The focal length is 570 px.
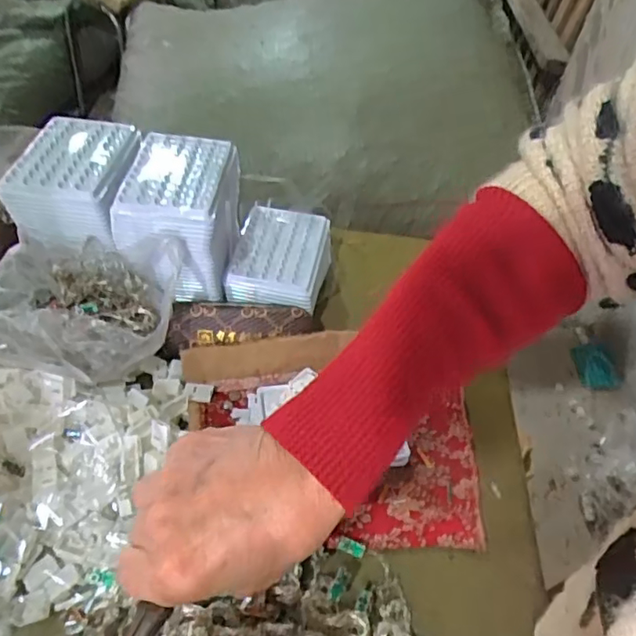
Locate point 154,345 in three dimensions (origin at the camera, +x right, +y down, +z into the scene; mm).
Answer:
(-146, 25, 508)

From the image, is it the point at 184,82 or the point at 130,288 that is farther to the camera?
the point at 184,82

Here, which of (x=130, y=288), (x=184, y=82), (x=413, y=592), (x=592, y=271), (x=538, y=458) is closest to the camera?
(x=592, y=271)

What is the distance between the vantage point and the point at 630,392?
4.839ft

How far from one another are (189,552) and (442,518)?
305mm

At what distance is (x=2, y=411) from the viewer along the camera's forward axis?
0.473 meters

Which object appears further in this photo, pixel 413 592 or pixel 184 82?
pixel 184 82

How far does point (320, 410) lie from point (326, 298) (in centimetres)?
39.5

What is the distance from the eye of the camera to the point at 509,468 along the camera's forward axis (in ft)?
1.762

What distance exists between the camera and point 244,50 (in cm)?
118.7

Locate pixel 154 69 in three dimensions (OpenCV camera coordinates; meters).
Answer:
(-0.352, -0.537, 1.222)

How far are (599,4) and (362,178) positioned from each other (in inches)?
40.21

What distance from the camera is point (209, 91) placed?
124.1 cm

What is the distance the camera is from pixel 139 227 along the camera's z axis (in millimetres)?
493

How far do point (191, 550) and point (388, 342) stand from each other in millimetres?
132

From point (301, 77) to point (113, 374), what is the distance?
993 mm

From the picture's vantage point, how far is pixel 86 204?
48.1 cm

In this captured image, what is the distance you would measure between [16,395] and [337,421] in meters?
0.331

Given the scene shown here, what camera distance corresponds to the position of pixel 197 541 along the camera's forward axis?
9.76 inches

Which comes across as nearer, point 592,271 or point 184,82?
point 592,271

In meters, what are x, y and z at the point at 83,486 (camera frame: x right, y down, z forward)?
(-0.190, 0.137, 0.459)

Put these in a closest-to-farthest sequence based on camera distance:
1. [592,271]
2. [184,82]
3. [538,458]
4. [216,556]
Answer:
[216,556], [592,271], [184,82], [538,458]

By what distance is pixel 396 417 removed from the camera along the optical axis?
0.877 ft
